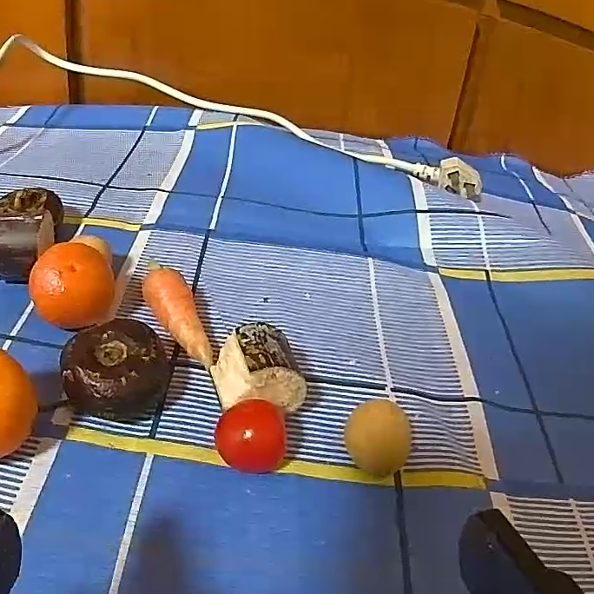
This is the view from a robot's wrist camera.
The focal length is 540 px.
Q: 1.2 cm wide hole, the red tomato pass or not
A: No
Q: Estimate how far from the lens the red tomato is. (in cm) Digits only.
A: 18.0
Q: Camera-to-potato at pixel (x=378, y=435) range (cm)? Digits only.
A: 18.6
Q: Guess how far the carrot is from the lens. (in cm) Digits only.
A: 24.0
